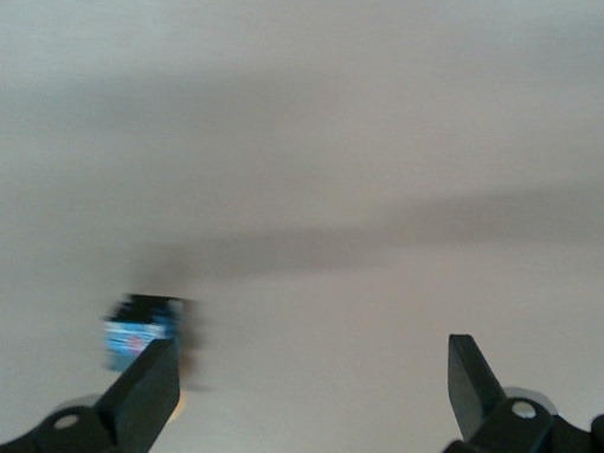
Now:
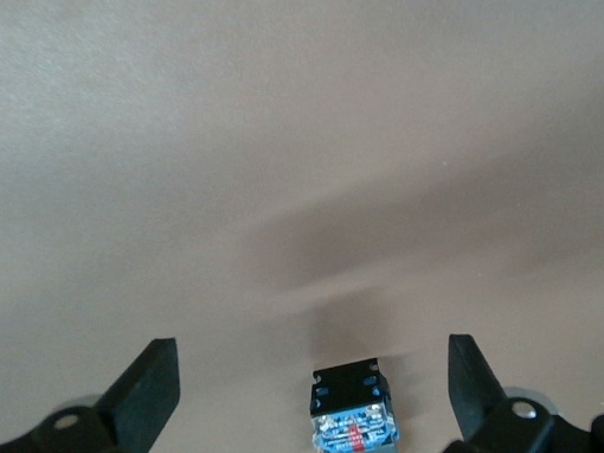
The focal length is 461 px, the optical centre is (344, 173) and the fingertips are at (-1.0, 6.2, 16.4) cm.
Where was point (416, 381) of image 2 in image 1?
[204, 322]
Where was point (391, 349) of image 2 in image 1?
[190, 294]
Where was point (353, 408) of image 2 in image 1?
[138, 324]
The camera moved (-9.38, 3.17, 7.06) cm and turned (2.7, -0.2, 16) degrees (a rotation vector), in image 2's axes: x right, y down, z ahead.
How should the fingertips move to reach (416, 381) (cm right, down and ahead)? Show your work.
Match in image 1: (204, 322)
Lens distortion: small
With the camera's turn undone = (204, 322) rotated by (-2.7, 0.2, -16) degrees = (254, 379)
Shift in x = 254 - 416 = -162 px
Pixels from centre = 254 - 344 = -90 px
Depth = (focal length * move right - pixels from centre * move ahead) / shift = (461 * (-9.38) - (-90) * 7.06) / (-162) = (-4324.18 - (-635.4)) / (-162) = -3688.78 / (-162) = 22.8 cm
Right of the camera = (x - centre x) * depth / focal length = (416 - 344) * 22.8 / 461 = 3.6 cm
Down from the camera = (y - centre y) * depth / focal length = (381 - 173) * 22.8 / 461 = 10.3 cm
Offset = (right, down, depth) - fingertips = (3.6, 10.3, 22.8) - (-1.0, 6.2, 16.4) = (4.6, 4.1, 6.4) cm
If I closed now, would that point be between the fingertips? no
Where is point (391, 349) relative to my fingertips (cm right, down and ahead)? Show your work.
Match in image 1: (190, 294)
Lens distortion: small
With the camera's turn undone = (190, 294) rotated by (-2.7, 0.2, -16) degrees = (232, 355)
Shift in x = 232 - 391 = -159 px
Pixels from centre = 232 - 344 = -112 px
Depth = (focal length * move right - pixels from centre * move ahead) / shift = (461 * (-9.38) - (-112) * 7.06) / (-159) = (-4324.18 - (-790.72)) / (-159) = -3533.46 / (-159) = 22.2 cm
Right of the camera = (x - centre x) * depth / focal length = (391 - 344) * 22.2 / 461 = 2.3 cm
Down from the camera = (y - centre y) * depth / focal length = (349 - 173) * 22.2 / 461 = 8.5 cm
Offset = (right, down, depth) - fingertips = (2.3, 8.5, 22.2) - (-1.0, 6.2, 16.4) = (3.3, 2.3, 5.8) cm
If I closed now, would that point be between the fingertips? no
